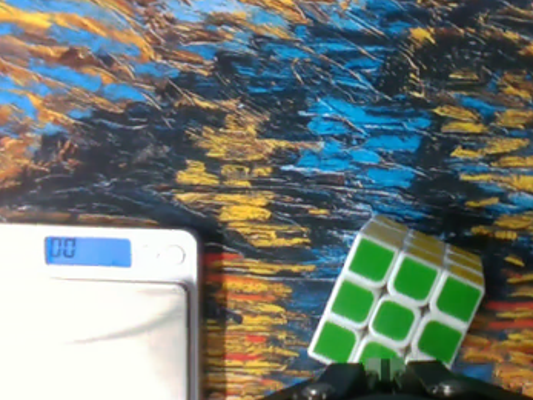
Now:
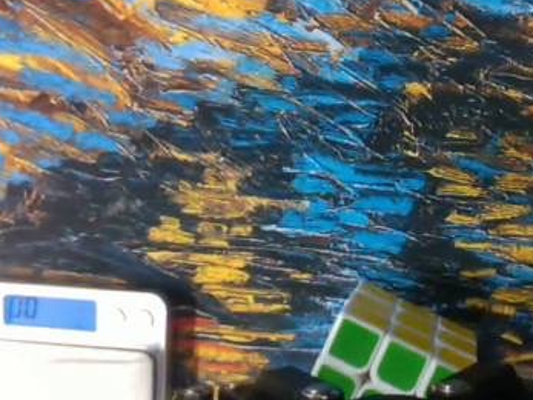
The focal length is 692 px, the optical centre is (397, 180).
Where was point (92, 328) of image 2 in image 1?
[128, 264]
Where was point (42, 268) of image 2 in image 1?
[78, 212]
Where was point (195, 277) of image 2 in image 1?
[221, 216]
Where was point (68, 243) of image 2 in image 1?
[101, 188]
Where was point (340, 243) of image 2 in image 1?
[353, 180]
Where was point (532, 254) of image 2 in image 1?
[531, 183]
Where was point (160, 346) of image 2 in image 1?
[192, 279]
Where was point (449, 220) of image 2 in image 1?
[454, 155]
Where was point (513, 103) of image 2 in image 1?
[511, 44]
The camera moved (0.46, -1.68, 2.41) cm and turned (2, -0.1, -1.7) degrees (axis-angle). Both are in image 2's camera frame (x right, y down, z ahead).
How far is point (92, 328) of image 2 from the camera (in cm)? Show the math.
Match in image 1: (128, 264)
Lens distortion: small
With the camera's turn undone = (128, 264) rotated by (-2, 0.1, 1.7) degrees = (125, 281)
Disparity in y = 281 − 328 = -47 px
Pixels from centre = 281 − 180 = 101 px
Depth = (focal length × move down − pixels from centre × move ahead) ÷ disparity = (692 × (-1.68) − 101 × 2.41) ÷ (-47) = (-1162.56 − 243.41) ÷ (-47) = -1405.97 ÷ (-47) = 29.9 cm
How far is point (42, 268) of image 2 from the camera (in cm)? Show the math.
Match in image 1: (78, 212)
Lens distortion: small
With the camera's turn undone = (78, 212) rotated by (-2, 0.1, 1.7) degrees = (78, 227)
Disparity in y = 227 − 268 = -41 px
Pixels from centre = 227 − 180 = 47 px
Depth = (focal length × move down − pixels from centre × move ahead) ÷ disparity = (692 × (-1.68) − 47 × 2.41) ÷ (-41) = (-1162.56 − 113.27) ÷ (-41) = -1275.83 ÷ (-41) = 31.1 cm
